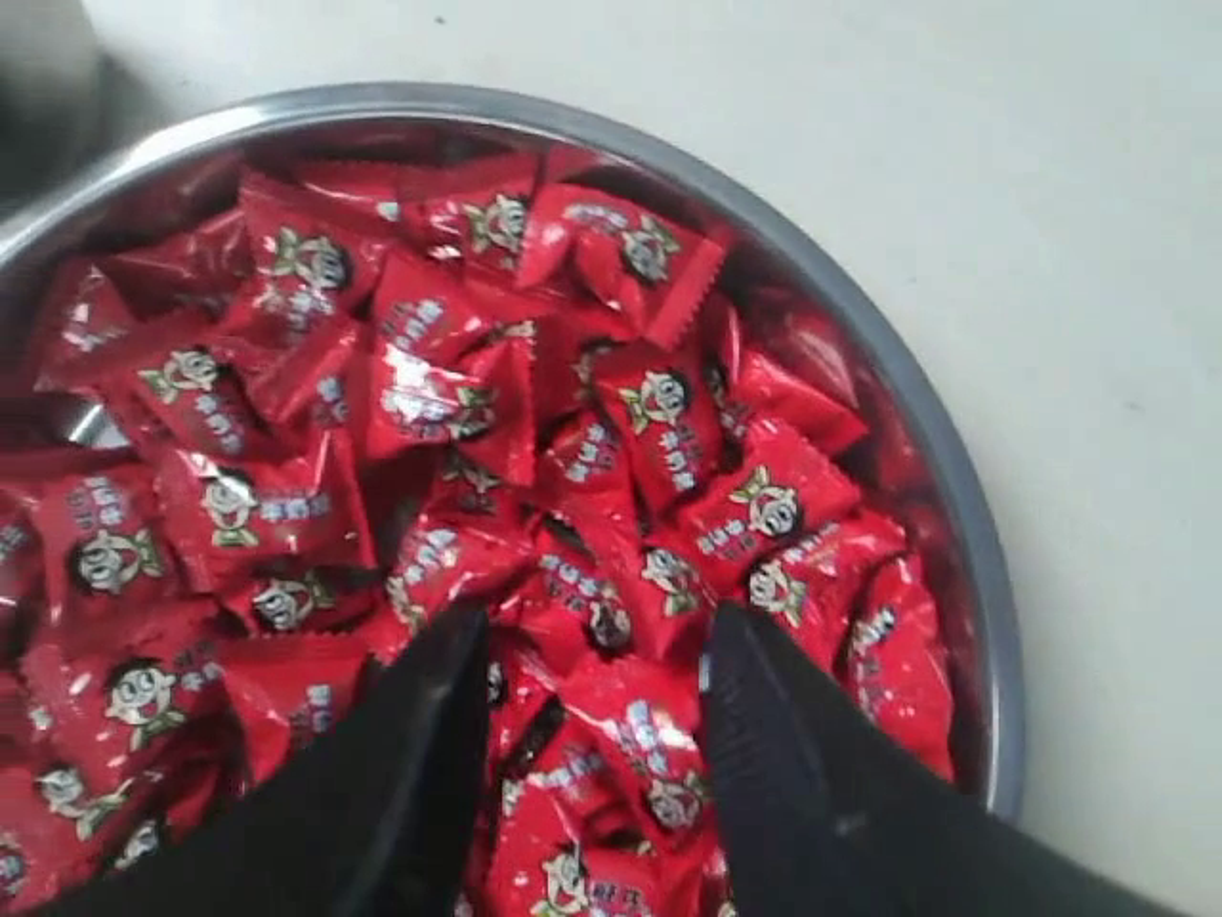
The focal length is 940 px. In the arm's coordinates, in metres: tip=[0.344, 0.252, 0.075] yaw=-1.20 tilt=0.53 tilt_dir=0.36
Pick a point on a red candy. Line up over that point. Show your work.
Red candy: at (787, 488)
Where the gripper would land: (593, 634)
Gap right in the picture ≈ 0.041 m
Gap up in the picture ≈ 0.031 m
Picture right, in the arm's axes = (cos(yaw), sin(yaw)) = (cos(-1.20), sin(-1.20)) = (0.362, -0.932)
Picture up, in the arm's axes = (-sin(yaw), cos(yaw)) = (0.932, 0.362)
Move = gap right × picture right + gap up × picture up = 0.041 × (0.362, -0.932) + 0.031 × (0.932, 0.362) = (0.044, -0.027) m
Goal = tip + move = (0.344, 0.252) + (0.044, -0.027) = (0.388, 0.225) m
Length of the move = √(0.044² + (-0.027)²) = 0.052 m
Lined up to begin with (within 0.02 m)? 0.052 ≥ 0.02, so no
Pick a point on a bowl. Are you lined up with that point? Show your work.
Bowl: at (172, 180)
Where the gripper would land: (593, 634)
Gap right in the picture ≈ -0.088 m
Gap up in the picture ≈ 0.090 m
Picture right, in the arm's axes = (cos(yaw), sin(yaw)) = (cos(-1.20), sin(-1.20)) = (0.362, -0.932)
Picture up, in the arm's axes = (-sin(yaw), cos(yaw)) = (0.932, 0.362)
Move = gap right × picture right + gap up × picture up = -0.088 × (0.362, -0.932) + 0.090 × (0.932, 0.362) = (0.052, 0.115) m
Goal = tip + move = (0.344, 0.252) + (0.052, 0.115) = (0.396, 0.367) m
Length of the move = √(0.052² + 0.115²) = 0.126 m
Lined up (within 0.02 m)? 0.126 ≥ 0.02, so no
